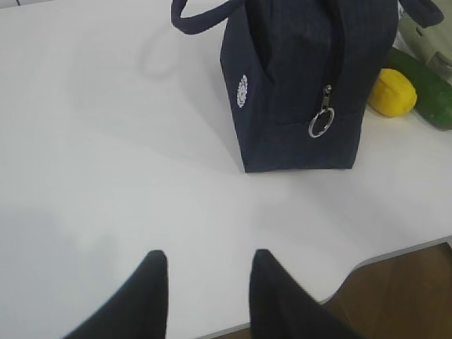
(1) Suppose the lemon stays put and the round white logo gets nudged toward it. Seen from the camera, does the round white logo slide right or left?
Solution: right
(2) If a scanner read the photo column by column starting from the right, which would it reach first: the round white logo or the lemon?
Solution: the lemon
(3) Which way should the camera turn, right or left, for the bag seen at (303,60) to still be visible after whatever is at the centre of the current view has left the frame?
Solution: right
